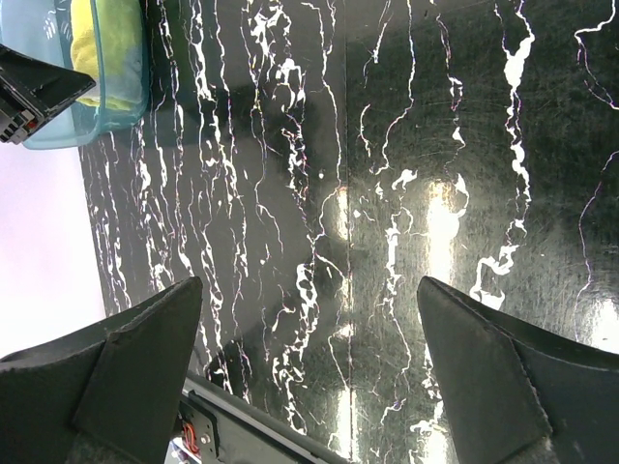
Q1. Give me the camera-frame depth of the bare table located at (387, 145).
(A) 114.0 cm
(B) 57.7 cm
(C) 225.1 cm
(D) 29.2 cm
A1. (D) 29.2 cm

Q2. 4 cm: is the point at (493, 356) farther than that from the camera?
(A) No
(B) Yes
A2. (B) Yes

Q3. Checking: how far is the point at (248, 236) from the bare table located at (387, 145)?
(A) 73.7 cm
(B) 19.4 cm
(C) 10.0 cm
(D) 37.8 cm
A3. (B) 19.4 cm

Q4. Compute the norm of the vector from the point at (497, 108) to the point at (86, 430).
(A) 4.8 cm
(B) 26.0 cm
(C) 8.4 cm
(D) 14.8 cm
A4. (B) 26.0 cm

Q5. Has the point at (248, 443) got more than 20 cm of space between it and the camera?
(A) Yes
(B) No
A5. (A) Yes

